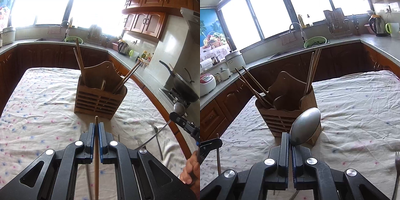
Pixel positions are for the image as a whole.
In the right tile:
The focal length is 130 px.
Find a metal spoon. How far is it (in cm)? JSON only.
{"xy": [305, 126], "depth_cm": 10.4}
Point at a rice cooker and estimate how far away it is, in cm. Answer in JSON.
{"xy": [203, 84], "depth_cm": 115.4}
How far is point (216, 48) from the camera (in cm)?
190.6
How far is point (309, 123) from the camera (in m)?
0.105
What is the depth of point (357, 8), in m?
1.374
